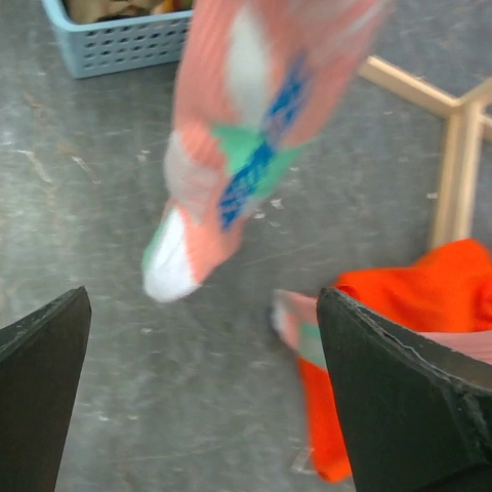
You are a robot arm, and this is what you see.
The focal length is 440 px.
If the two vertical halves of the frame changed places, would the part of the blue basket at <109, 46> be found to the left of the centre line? No
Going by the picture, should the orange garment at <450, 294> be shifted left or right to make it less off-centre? Left
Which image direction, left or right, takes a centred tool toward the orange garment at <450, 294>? Right
